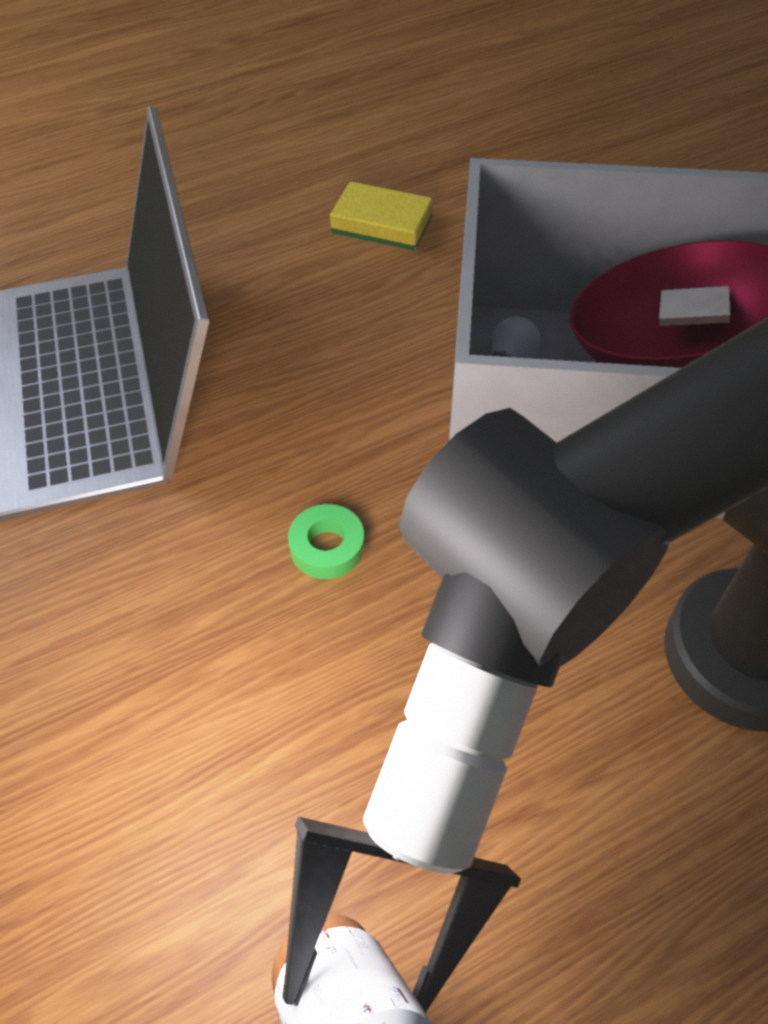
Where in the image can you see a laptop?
[103,362]

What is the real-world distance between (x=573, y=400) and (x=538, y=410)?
0.093ft

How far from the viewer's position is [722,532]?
30.65 inches

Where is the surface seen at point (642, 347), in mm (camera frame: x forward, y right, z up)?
(834, 241, 154)

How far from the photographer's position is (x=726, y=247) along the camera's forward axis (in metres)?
0.82

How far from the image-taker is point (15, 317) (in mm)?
926

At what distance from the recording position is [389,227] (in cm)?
98.6

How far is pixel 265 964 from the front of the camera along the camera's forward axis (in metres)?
0.59

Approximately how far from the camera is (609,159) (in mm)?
1097

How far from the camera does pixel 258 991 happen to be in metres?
0.58

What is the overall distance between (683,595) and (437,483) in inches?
13.14

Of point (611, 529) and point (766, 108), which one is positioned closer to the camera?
point (611, 529)

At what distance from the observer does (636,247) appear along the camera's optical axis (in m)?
0.86

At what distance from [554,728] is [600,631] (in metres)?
0.21

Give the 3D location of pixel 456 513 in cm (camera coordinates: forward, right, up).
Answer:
(45.2, 3.7, -0.1)

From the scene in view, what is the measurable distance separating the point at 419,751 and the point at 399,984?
0.399 ft

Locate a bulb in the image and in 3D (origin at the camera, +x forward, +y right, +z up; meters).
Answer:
[515, 339], at (0.855, 0.126, 0.165)

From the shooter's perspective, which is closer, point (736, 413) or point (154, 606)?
point (736, 413)

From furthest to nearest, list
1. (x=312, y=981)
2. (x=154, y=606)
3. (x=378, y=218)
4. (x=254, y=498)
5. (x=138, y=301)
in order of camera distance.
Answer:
1. (x=378, y=218)
2. (x=138, y=301)
3. (x=254, y=498)
4. (x=154, y=606)
5. (x=312, y=981)
